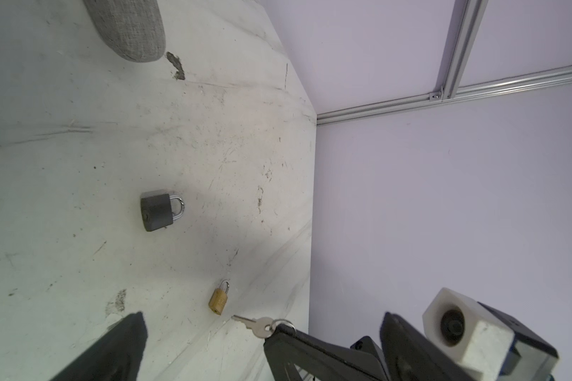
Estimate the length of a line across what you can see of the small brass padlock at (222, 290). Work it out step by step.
True size: about 4.7 cm
Opposite edges: (213, 311), (227, 280)
Size in pixels = sqrt((227 - 213)^2 + (311 - 280)^2) = 34 px
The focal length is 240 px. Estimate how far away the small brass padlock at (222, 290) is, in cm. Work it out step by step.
Depth = focal length * true size / size in pixels = 240 * 4.7 / 34 = 33.2 cm
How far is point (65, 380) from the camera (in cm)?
6.4
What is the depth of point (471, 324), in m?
0.125
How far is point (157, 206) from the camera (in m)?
0.244
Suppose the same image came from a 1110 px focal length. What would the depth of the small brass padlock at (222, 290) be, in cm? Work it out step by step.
Depth = focal length * true size / size in pixels = 1110 * 4.7 / 34 = 153.4 cm
